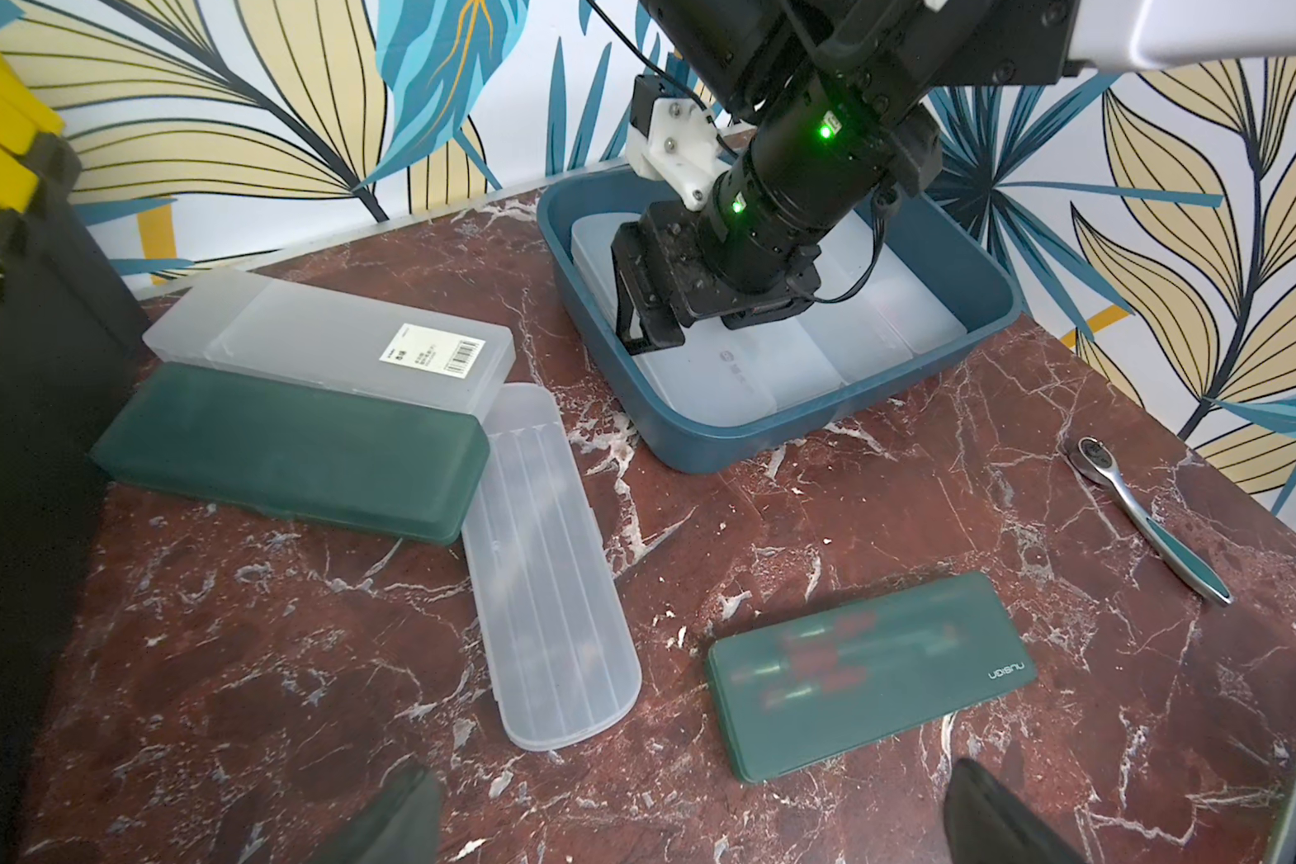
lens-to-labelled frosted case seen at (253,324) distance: 14.0 inches.
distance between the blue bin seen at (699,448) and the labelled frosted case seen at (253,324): 11.7 inches.
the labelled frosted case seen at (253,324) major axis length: 8.6 inches.
